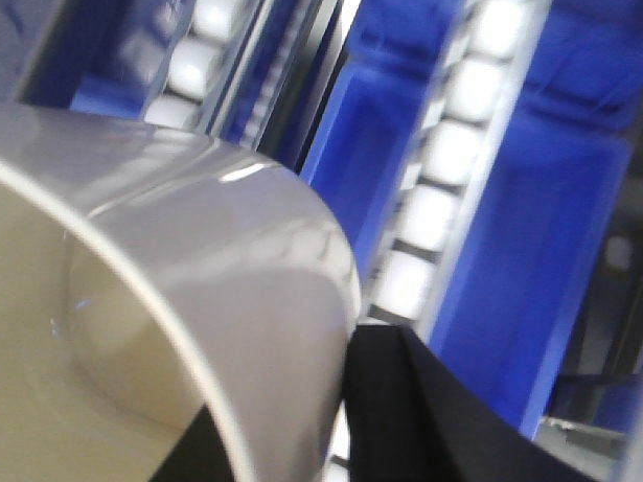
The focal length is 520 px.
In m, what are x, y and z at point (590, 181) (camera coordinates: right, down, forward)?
(0.347, -0.077, 0.669)

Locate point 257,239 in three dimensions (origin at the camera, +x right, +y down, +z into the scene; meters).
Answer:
(-0.011, 0.000, 0.090)

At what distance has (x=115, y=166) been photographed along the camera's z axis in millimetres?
84

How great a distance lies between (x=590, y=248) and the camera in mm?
630

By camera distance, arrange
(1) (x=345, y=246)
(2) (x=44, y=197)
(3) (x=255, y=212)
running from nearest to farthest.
(2) (x=44, y=197) < (3) (x=255, y=212) < (1) (x=345, y=246)

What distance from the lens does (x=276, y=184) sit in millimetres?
114

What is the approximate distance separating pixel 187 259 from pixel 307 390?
3.2 cm

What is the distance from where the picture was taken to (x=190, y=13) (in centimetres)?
25.7

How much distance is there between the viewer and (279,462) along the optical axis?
0.077 meters

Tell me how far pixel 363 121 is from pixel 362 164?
6.7 cm

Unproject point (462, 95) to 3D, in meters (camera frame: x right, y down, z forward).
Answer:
(0.072, -0.074, 0.260)

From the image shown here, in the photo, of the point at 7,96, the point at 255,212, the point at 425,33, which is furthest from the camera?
the point at 425,33

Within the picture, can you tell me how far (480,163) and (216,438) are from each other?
220 millimetres

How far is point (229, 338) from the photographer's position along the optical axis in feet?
0.239

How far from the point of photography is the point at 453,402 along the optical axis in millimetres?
86

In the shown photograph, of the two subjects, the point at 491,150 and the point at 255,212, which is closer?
the point at 255,212

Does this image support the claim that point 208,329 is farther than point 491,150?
No

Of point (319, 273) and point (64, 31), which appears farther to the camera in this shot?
point (64, 31)

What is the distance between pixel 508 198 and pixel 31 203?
763mm

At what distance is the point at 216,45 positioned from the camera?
26.4 centimetres

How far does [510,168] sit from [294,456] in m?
0.771

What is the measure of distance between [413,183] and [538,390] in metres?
0.479

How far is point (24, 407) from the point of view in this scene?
0.486 feet
